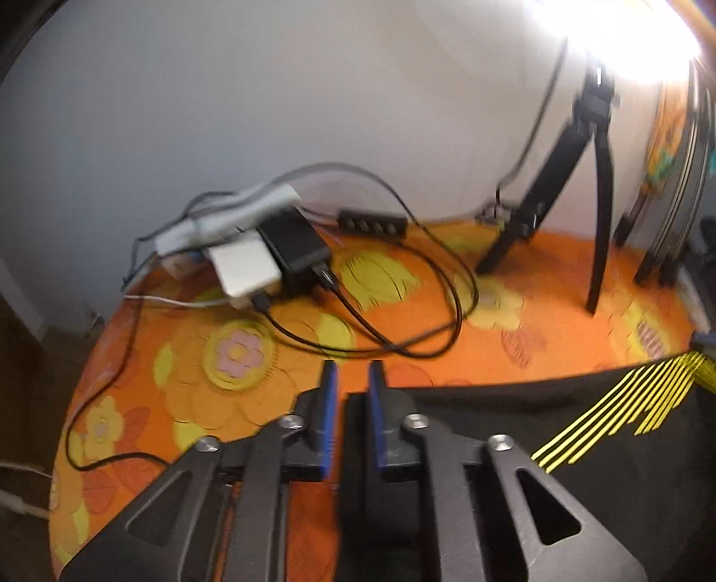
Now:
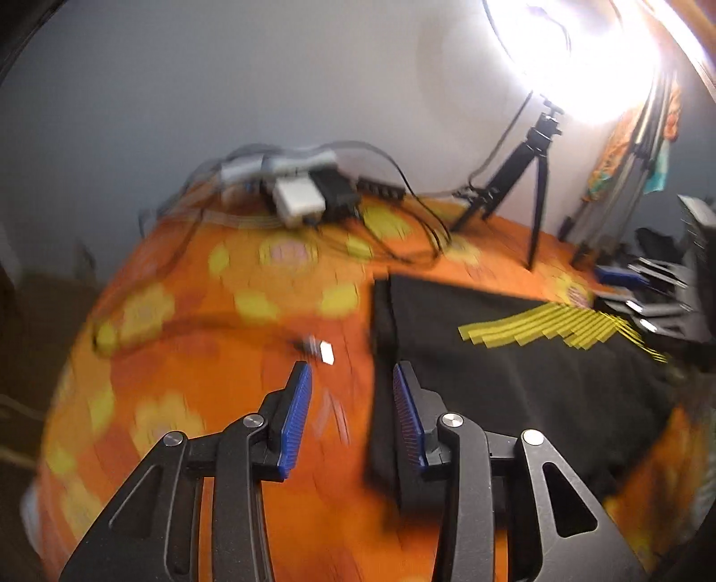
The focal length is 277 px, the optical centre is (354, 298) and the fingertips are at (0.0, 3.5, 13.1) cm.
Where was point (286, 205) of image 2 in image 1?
[224, 286]
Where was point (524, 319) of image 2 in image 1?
[585, 419]
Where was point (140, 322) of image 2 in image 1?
[98, 440]
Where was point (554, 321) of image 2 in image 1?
[622, 403]
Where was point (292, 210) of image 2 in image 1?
[232, 292]
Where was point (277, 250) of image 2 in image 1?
[224, 350]
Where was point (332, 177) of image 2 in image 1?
[285, 231]
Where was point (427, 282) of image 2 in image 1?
[434, 396]
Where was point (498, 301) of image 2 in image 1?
[549, 403]
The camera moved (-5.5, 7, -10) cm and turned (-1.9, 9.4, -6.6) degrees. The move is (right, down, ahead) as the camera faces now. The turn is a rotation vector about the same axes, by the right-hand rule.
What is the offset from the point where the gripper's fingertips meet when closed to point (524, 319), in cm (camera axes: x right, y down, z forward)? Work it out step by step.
Same point in image 1: (585, 419)
Lens distortion: too large to triangulate
Depth: about 24.2 cm
Right of the camera: about 17.3 cm
Down from the camera: about 2.2 cm
Offset = (right, down, depth) - fingertips = (17.3, 2.2, 24.2) - (0.0, 3.5, 13.1) = (17.3, -1.3, 11.1) cm
Between the fingers? no
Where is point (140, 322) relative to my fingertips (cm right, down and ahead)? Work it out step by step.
Same point in image 1: (98, 440)
Lens distortion: too large to triangulate
Depth: about 19.8 cm
Right of the camera: about -19.6 cm
Down from the camera: about 2.2 cm
Offset = (right, down, depth) - fingertips = (-19.6, 2.2, 19.8) - (0.0, 3.5, 13.1) = (-19.6, -1.3, 6.7) cm
Between the fingers? no
